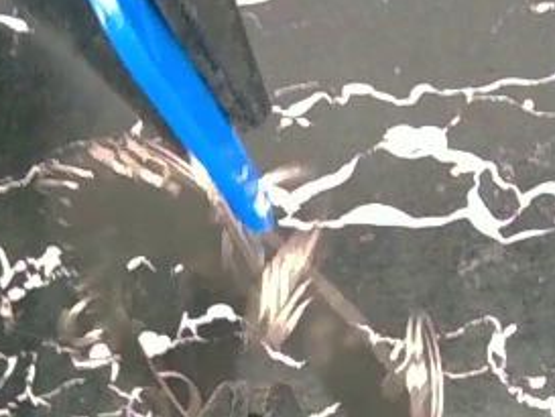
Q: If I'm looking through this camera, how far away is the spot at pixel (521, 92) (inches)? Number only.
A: 11.5
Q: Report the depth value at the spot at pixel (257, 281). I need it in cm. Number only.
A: 29.0
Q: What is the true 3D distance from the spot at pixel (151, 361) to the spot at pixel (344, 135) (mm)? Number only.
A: 100
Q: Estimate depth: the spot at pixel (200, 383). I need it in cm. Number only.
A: 28.1
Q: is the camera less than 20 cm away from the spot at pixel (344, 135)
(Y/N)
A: N
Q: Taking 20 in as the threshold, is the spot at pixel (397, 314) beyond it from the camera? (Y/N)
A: N
